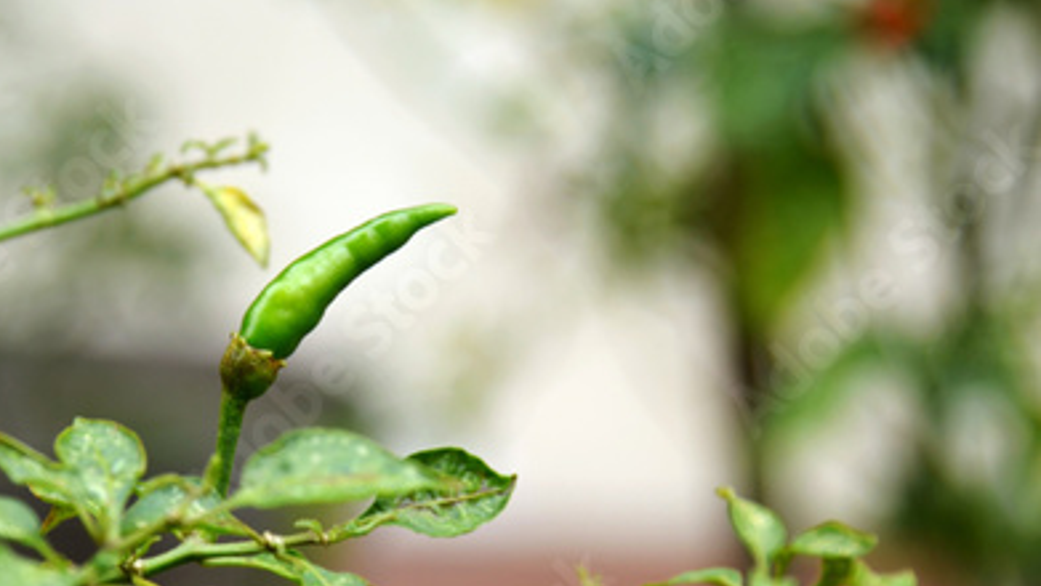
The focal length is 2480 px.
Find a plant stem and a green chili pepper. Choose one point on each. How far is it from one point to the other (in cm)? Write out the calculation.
Plant stem: at (81, 206), depth ≈ 33.3 cm
Green chili pepper: at (328, 278), depth ≈ 32.8 cm
Offset across the image ≈ 3.5 cm
Depth offset = 33.3 - 32.8 = 0.5 cm
Distance = √(offset across the image² + depth offset²) = √(3.5² + 0.5²) = 3.5 cm
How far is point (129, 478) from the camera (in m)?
0.29
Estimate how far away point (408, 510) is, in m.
0.31
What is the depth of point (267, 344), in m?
0.33
